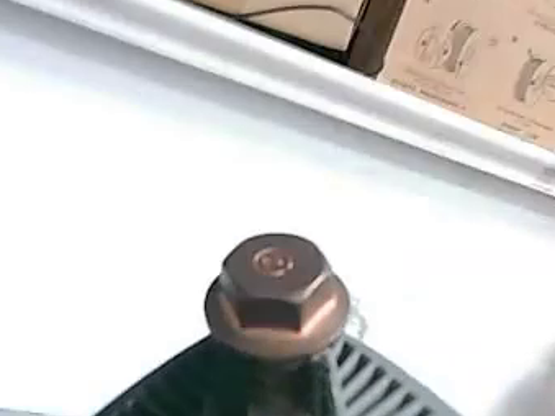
Q: How much distance separates the camera from the spot at pixel x=261, y=333? No need to be exact.
A: about 11 cm
Q: Which is closest to the camera between the spot at pixel x=442, y=349 and the spot at pixel x=22, y=398?
A: the spot at pixel x=22, y=398
Q: Say the depth of the spot at pixel x=53, y=269. No need to be exact.
A: about 45 cm
Q: Is the camera more than 80 cm away from the spot at pixel x=467, y=23? Reply YES or NO.
A: NO
Q: Along the camera's optical axis, how much farther is the spot at pixel x=500, y=54 than the spot at pixel x=123, y=143? No need to be exact.
A: about 11 cm
Q: For the log: distance between the spot at pixel x=467, y=23 and the spot at pixel x=442, y=349? No need to be exact.
A: about 25 cm
Q: how far the spot at pixel x=500, y=54 from the spot at pixel x=53, y=269
No need to be exact.
A: about 36 cm
